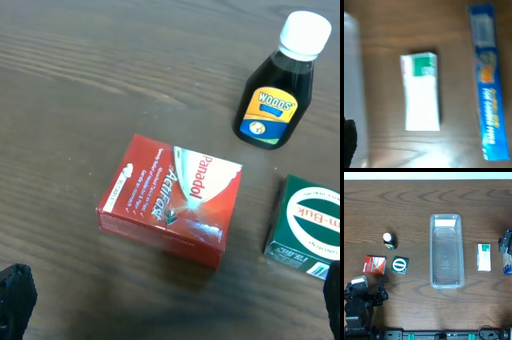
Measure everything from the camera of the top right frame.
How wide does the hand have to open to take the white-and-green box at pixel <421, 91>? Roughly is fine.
5 centimetres
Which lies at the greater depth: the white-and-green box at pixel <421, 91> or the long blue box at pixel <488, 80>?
the white-and-green box
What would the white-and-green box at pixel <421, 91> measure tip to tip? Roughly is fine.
12 centimetres
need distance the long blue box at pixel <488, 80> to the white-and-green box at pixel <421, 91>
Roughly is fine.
12 centimetres
